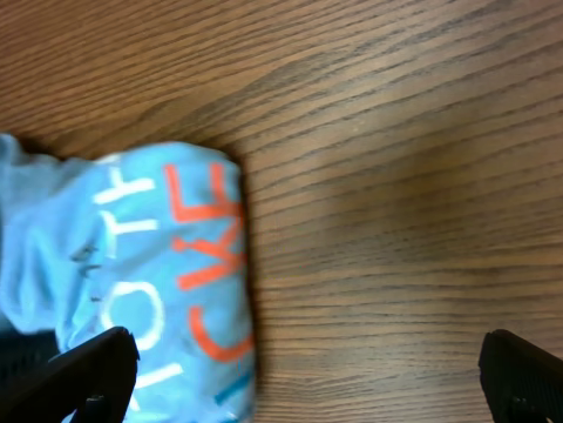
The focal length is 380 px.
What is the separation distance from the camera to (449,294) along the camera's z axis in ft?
0.681

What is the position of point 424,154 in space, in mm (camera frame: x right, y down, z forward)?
(75, -30, 193)

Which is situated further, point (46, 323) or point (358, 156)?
point (46, 323)

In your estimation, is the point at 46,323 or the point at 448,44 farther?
the point at 46,323

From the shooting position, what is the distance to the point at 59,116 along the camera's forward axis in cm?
25.7

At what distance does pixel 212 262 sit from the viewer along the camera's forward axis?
0.213m

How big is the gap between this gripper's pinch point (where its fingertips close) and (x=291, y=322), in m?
0.153

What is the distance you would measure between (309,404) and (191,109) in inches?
8.06

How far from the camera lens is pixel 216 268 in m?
0.214

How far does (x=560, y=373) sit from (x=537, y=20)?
0.545 feet

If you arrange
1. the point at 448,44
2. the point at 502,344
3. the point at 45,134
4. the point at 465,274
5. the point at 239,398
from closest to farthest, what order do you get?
1. the point at 502,344
2. the point at 448,44
3. the point at 465,274
4. the point at 239,398
5. the point at 45,134

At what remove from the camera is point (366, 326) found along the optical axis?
228 mm

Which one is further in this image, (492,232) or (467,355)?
(467,355)

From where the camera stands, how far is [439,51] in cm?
17.9

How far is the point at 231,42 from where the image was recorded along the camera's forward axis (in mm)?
210

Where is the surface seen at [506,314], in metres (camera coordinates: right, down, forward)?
(0.124, 0.057, 0.201)

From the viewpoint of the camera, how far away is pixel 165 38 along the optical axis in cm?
22.1

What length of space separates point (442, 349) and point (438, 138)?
0.402 ft

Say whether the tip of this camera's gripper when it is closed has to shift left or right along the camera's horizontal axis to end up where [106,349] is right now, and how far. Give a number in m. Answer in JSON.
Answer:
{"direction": "left", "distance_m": 0.044}

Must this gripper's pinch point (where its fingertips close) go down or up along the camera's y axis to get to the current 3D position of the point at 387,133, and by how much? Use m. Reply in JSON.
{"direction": "up", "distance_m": 0.075}

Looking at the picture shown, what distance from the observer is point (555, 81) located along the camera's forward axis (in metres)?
0.167

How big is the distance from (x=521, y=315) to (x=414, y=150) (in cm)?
10.8

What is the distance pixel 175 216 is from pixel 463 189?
0.153m

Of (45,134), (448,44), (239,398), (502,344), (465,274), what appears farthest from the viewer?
(45,134)

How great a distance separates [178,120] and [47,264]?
4.63 inches

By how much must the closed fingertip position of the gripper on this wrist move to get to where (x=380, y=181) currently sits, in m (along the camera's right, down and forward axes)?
(0.048, -0.051, 0.109)

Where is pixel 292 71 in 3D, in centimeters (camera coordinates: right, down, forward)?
(0.6, -7.5, 20.4)
